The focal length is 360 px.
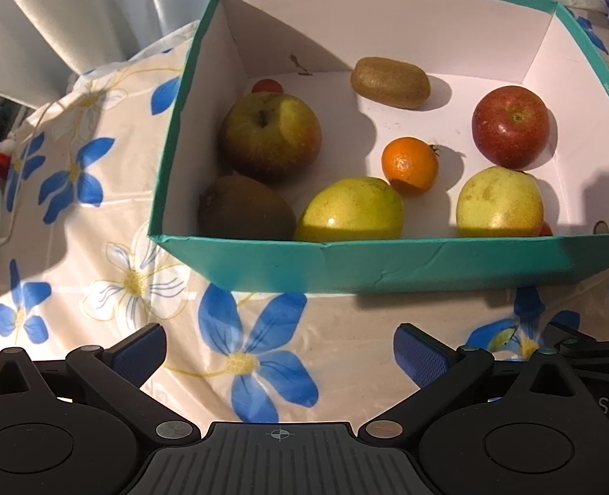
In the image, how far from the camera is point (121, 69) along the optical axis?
13.43 inches

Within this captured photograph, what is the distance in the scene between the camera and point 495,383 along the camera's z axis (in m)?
0.084

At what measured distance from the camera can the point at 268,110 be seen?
22.0cm

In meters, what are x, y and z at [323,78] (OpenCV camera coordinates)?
(0.019, -0.151, 0.295)

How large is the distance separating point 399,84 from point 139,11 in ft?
1.044

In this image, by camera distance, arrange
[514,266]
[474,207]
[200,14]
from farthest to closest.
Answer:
[200,14]
[474,207]
[514,266]

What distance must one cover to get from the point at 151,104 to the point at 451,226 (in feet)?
0.970

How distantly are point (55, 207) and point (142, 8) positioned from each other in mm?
253

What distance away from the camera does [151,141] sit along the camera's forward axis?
294 millimetres

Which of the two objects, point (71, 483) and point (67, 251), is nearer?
point (71, 483)

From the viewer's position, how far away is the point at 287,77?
299 millimetres

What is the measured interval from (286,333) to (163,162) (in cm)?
13.5

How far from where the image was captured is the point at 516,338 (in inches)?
8.39

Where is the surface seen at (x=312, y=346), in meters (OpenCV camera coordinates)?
(0.005, 0.064, 0.227)

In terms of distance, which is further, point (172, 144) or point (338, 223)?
point (338, 223)

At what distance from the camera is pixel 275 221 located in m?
0.205

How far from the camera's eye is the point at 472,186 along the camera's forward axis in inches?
8.21

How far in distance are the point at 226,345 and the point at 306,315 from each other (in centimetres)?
5.8

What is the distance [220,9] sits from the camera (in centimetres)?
21.7

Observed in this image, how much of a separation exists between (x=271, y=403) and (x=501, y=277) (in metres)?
0.165

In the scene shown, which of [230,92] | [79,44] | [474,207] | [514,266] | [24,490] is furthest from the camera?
[79,44]

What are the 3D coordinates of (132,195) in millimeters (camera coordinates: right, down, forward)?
(-147, -44, 278)

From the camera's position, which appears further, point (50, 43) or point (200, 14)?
point (200, 14)
